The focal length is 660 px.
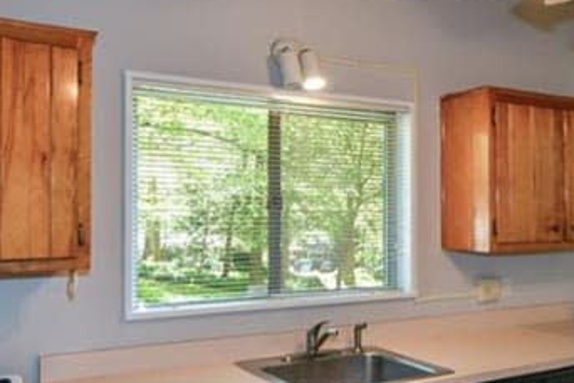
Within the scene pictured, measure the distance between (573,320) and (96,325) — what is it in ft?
8.38

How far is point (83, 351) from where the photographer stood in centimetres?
242

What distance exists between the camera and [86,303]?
8.03 ft

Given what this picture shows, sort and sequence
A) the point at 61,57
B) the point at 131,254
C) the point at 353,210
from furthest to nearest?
the point at 353,210 > the point at 131,254 > the point at 61,57

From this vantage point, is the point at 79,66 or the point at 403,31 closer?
the point at 79,66

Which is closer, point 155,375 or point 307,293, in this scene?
point 155,375

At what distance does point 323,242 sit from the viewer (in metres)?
2.96

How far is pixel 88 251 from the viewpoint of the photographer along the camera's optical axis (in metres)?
2.12

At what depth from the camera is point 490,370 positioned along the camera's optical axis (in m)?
2.43

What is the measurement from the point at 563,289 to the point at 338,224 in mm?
1477

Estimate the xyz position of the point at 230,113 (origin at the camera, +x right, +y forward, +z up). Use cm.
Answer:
(-22, 277, 32)

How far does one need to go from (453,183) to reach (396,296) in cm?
62

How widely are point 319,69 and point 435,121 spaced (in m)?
0.71

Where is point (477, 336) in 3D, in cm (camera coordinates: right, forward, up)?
(93, 310, -71)

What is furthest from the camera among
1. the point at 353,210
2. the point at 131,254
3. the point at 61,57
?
the point at 353,210

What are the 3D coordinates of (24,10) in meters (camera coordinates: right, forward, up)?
(-0.90, 2.39, 0.62)

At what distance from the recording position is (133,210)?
2.54 meters

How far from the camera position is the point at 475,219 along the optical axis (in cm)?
301

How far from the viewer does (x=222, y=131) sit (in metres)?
2.75

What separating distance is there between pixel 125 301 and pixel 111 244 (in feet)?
0.72

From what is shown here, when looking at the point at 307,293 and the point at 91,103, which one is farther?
the point at 307,293

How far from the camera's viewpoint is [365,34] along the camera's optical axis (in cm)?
302

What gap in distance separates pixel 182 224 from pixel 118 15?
0.82 m
